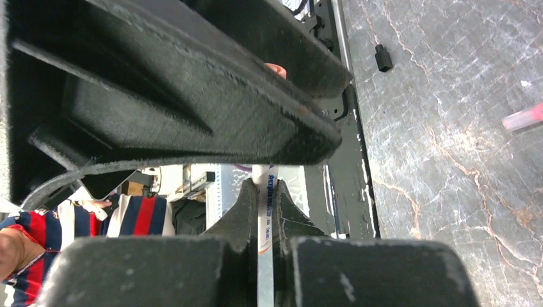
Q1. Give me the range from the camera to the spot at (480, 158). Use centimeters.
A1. Around 24.2 centimeters.

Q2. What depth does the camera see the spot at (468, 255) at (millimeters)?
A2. Around 244 millimeters.

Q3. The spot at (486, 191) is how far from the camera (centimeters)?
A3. Around 23.6 centimeters.

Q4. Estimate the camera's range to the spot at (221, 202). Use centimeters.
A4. Around 71.9 centimeters.

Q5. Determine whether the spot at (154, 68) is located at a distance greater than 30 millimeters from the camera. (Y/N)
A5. Y.

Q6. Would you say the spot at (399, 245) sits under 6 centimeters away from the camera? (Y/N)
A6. Y.

